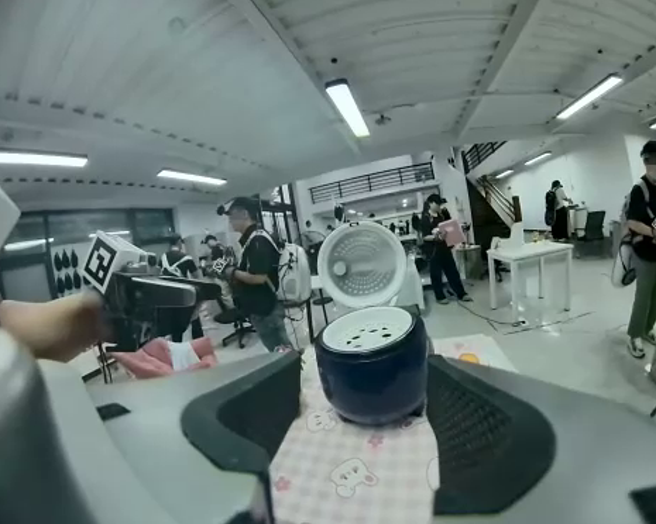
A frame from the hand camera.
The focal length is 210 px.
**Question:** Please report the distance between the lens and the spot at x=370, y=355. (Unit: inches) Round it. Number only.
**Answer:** 15

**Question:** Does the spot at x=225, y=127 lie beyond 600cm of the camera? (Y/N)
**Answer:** N

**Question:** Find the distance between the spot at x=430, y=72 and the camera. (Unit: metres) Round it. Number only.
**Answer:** 1.71

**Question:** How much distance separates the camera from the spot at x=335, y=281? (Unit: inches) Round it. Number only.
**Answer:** 26

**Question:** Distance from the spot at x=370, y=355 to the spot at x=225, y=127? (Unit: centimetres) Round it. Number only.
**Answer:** 317

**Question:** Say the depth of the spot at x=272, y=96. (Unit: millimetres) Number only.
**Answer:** 2029

